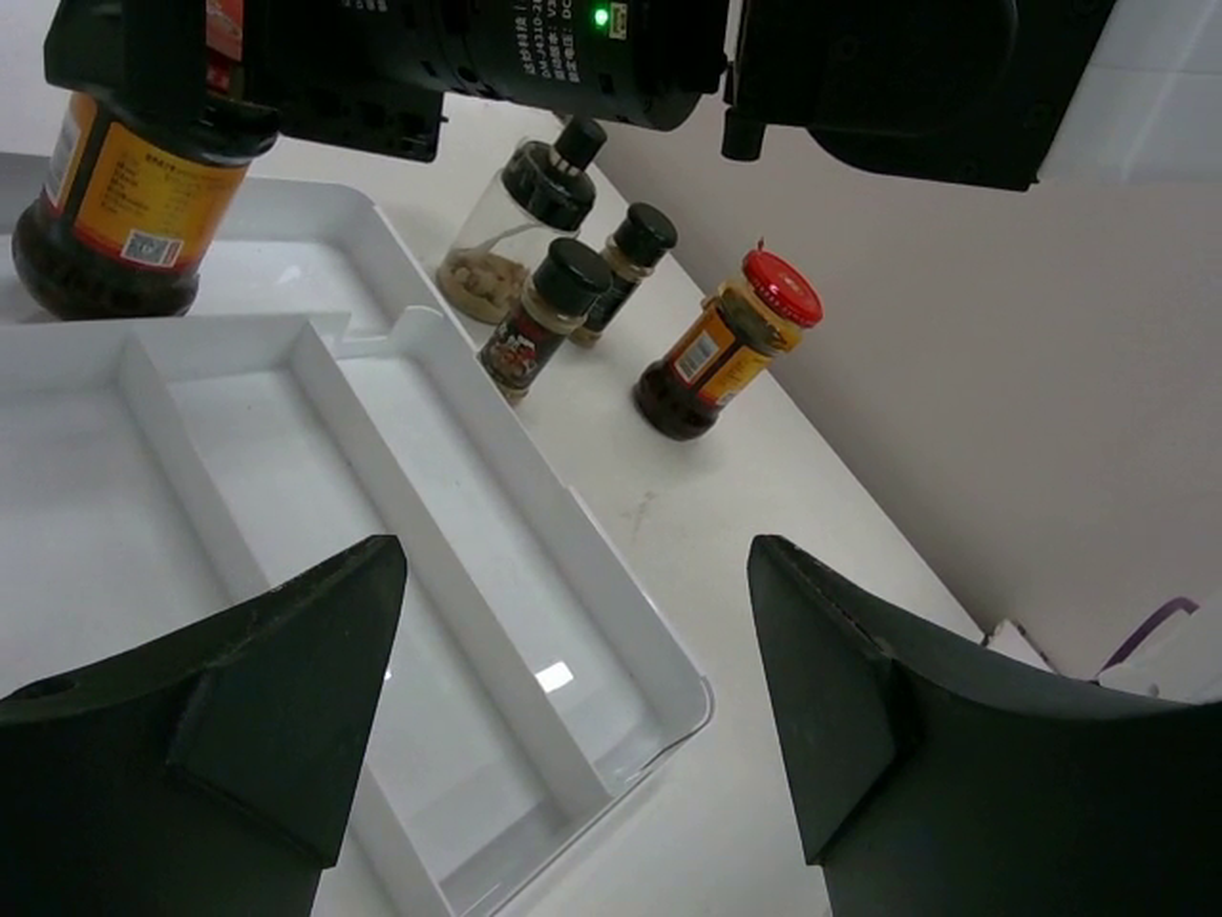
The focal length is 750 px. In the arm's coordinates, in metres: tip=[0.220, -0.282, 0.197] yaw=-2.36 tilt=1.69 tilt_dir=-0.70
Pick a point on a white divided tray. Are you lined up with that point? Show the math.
White divided tray: at (188, 459)
Spot straight below the gripper: (290, 845)
Offset right in the picture ≈ -0.087 m
Offset up in the picture ≈ 0.118 m
Picture right, in the arm's axes = (cos(yaw), sin(yaw)) = (cos(-2.36), sin(-2.36)) = (-0.710, -0.704)
Picture up, in the arm's axes = (-sin(yaw), cos(yaw)) = (0.704, -0.710)
Move = offset right · picture right + offset up · picture up = -0.087 · (-0.710, -0.704) + 0.118 · (0.704, -0.710) = (0.145, -0.023) m
New position = tip + move = (0.220, -0.282) + (0.145, -0.023) = (0.365, -0.305) m
Length of the move = √(0.145² + (-0.023)²) = 0.147 m
Lined up (within 0.02 m)? 0.147 ≥ 0.02, so no
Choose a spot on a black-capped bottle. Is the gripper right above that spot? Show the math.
Black-capped bottle: at (554, 304)
Spot straight below the gripper: (290, 845)
Offset right in the picture ≈ 0.036 m
Offset up in the picture ≈ 0.265 m
Picture right, in the arm's axes = (cos(yaw), sin(yaw)) = (cos(-2.36), sin(-2.36)) = (-0.710, -0.704)
Picture up, in the arm's axes = (-sin(yaw), cos(yaw)) = (0.704, -0.710)
Move = offset right · picture right + offset up · picture up = 0.036 · (-0.710, -0.704) + 0.265 · (0.704, -0.710) = (0.161, -0.213) m
New position = tip + move = (0.220, -0.282) + (0.161, -0.213) = (0.381, -0.495) m
Length of the move = √(0.161² + (-0.213)²) = 0.267 m
Lined up (within 0.02 m)? 0.267 ≥ 0.02, so no
